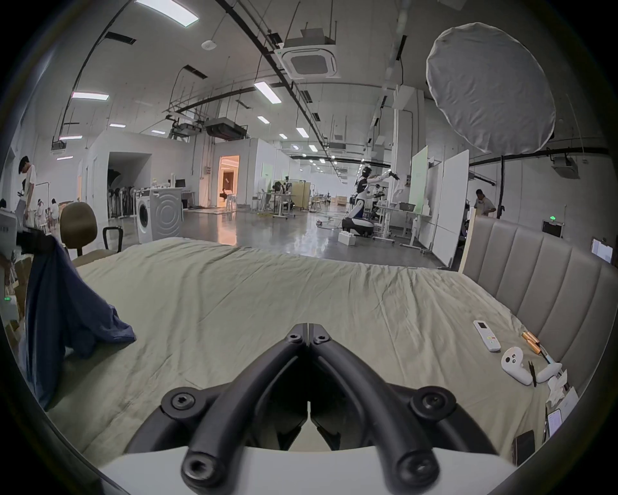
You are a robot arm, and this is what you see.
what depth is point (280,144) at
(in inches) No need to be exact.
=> I'd say 276 in.
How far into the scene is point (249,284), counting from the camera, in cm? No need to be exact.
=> About 60 cm.
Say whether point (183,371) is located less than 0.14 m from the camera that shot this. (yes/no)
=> no
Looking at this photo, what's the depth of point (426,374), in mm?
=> Roughly 271 mm.
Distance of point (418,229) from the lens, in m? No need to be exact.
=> The depth is 3.78 m.
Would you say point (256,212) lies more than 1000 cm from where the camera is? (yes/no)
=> no
